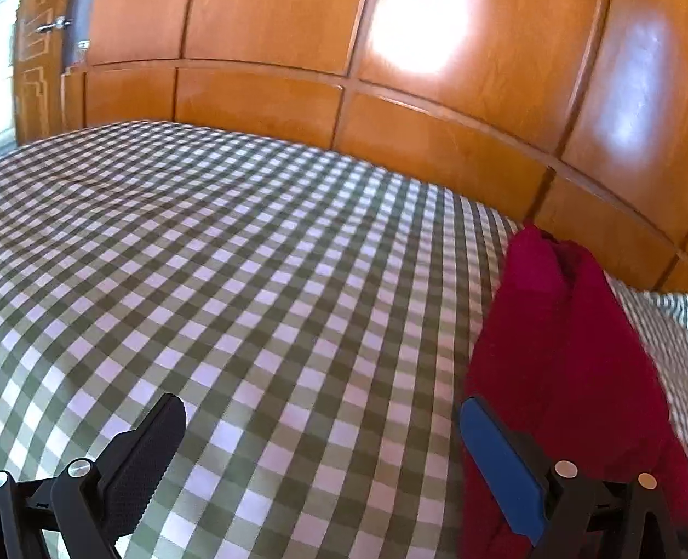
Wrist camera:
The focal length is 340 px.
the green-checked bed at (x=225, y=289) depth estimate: 24.5 cm
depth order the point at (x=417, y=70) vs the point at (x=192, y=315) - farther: The point at (x=417, y=70)
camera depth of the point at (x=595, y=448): 15.6 cm
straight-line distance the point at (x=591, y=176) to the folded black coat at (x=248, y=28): Not in frame
